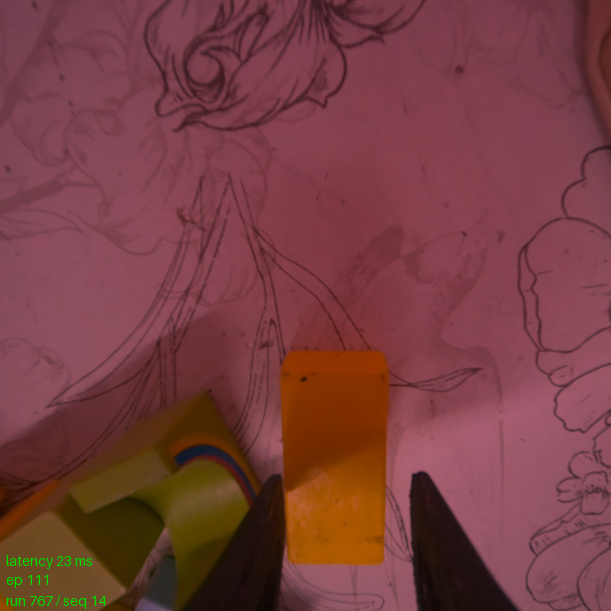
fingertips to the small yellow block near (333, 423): 4mm to the left, 20mm up and 5mm forward.
